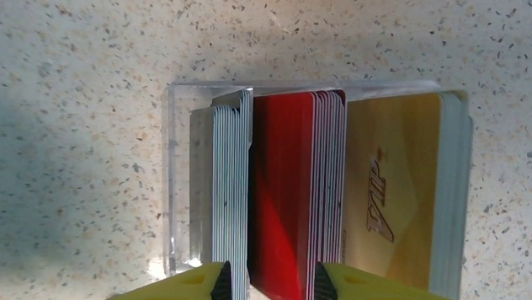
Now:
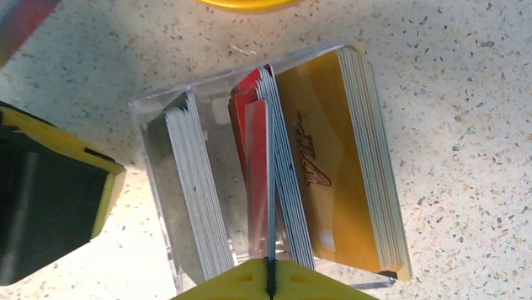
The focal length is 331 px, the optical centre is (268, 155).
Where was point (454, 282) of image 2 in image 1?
[514, 299]
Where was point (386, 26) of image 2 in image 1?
[471, 16]
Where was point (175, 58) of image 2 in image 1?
[234, 30]
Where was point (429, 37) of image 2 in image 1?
[516, 32]
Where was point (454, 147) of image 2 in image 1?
[529, 154]
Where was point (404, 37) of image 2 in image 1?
[488, 30]
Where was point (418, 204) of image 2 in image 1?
[485, 212]
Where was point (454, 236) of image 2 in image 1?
[519, 249]
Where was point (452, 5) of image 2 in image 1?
out of view
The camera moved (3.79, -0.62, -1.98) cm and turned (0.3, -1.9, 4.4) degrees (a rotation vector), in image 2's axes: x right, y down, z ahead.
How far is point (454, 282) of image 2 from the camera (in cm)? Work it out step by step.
Match in image 1: (514, 299)
Lens distortion: small
Without the rotation = (514, 299) rotated by (-0.3, 1.9, -4.4) degrees = (543, 285)
Parallax in x = 543 - 454 = 89 px
Pixels from centre = 543 - 268 = 275 px
Depth = (focal length · move right - pixels from centre · move ahead) / parallax = (331 · 3.79 - 275 · (-1.98)) / 89 = (1254.49 - (-544.5)) / 89 = 1798.99 / 89 = 20.2 cm
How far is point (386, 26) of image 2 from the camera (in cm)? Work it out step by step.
Match in image 1: (471, 16)
Lens distortion: small
Without the rotation = (471, 16) rotated by (-0.3, 1.9, -4.4) degrees = (474, -1)
Parallax in x = 474 - 386 = 88 px
Pixels from centre = 474 - 268 = 206 px
Depth = (focal length · move right - pixels from centre · move ahead) / parallax = (331 · 3.79 - 206 · (-1.98)) / 88 = (1254.49 - (-407.88)) / 88 = 1662.37 / 88 = 18.9 cm
